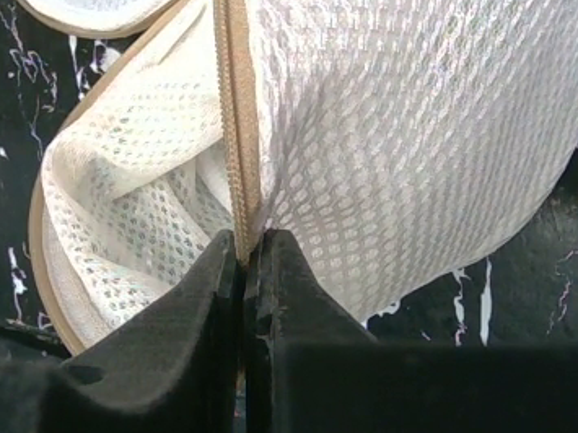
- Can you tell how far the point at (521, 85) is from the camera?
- Depth: 17.6 cm.
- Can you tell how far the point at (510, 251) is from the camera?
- Depth: 24.5 cm.
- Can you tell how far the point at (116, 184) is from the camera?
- Depth: 24.7 cm.
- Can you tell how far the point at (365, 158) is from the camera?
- Depth: 15.1 cm.
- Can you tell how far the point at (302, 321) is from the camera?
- Depth: 9.6 cm.
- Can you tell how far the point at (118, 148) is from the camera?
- Depth: 24.7 cm.
